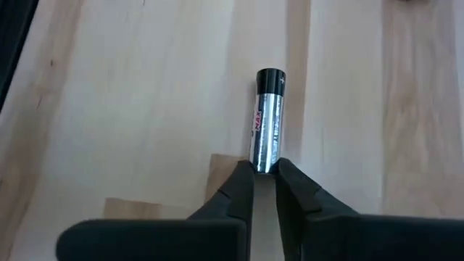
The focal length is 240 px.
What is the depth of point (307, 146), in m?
0.114
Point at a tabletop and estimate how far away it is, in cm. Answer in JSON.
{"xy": [131, 95], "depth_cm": 10.9}
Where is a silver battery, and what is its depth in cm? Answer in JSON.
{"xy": [266, 122], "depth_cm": 9.8}
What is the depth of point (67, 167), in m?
0.100
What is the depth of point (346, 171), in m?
0.114
